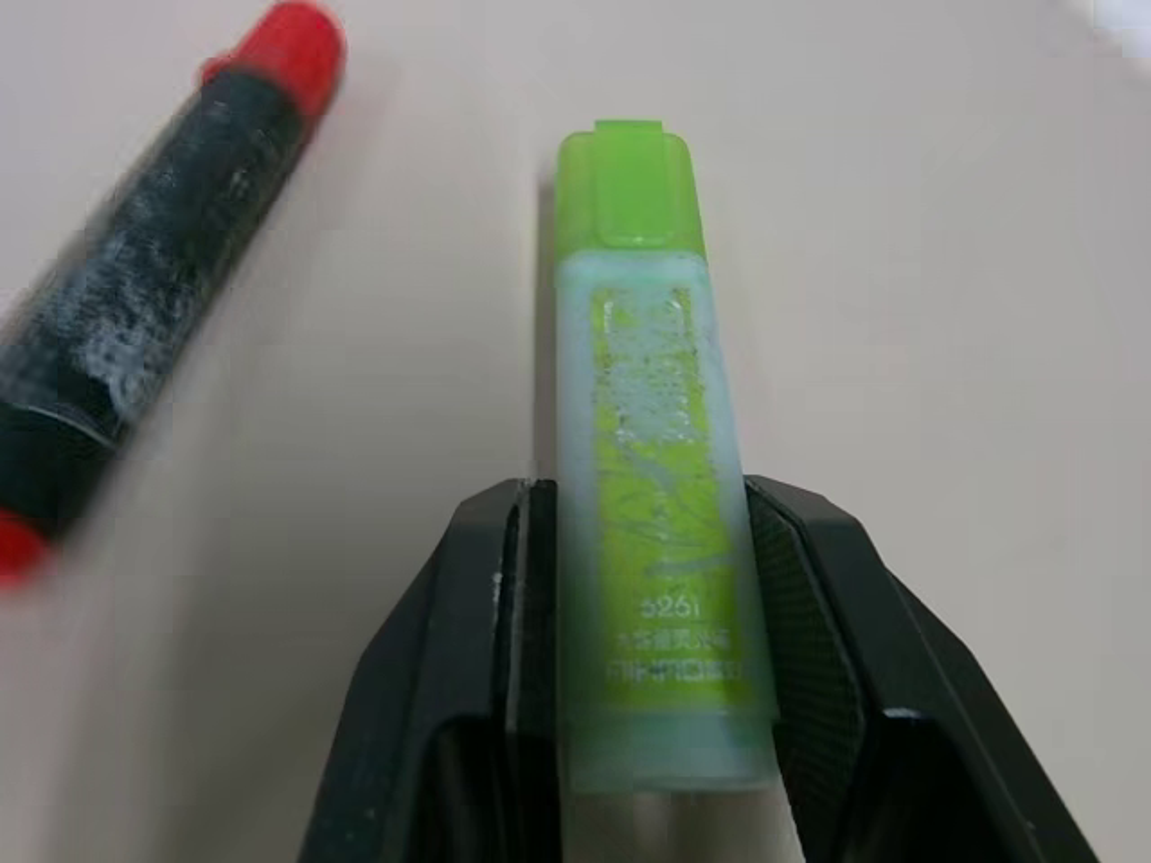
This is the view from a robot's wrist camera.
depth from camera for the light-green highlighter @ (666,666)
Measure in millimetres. 76 millimetres
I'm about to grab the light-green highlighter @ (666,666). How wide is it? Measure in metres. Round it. 0.02 metres
